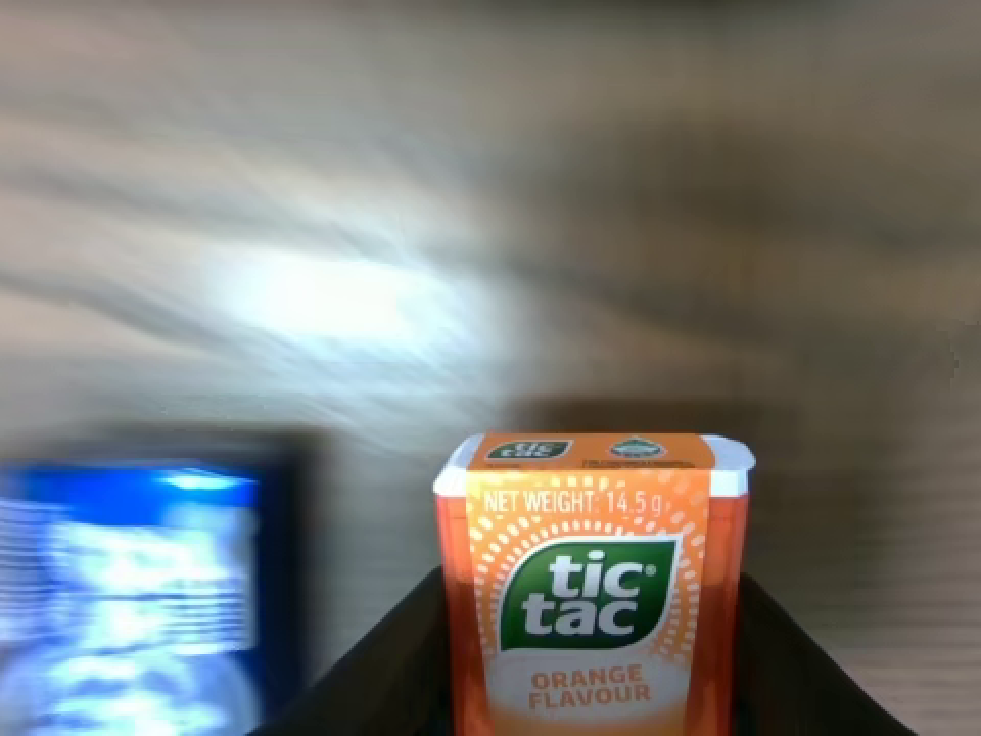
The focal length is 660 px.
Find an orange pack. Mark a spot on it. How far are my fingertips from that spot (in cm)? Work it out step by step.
Where the fingertips would meet: pixel (580, 615), depth ≈ 9.6 cm
Orange pack: pixel (589, 520), depth ≈ 7.7 cm
Ahead = object depth - fingertip depth = 7.7 - 9.6 = -1.9 cm
Right of the fingertips ≈ 0.1 cm
Down from the fingertips ≈ -1.8 cm
Distance = √(ahead² + right² + down²) = √((-1.9)² + 0.1² + (-1.8)²) = 2.6 cm
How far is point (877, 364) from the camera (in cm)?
12.2
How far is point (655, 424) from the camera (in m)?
0.122
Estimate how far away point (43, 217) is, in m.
0.112
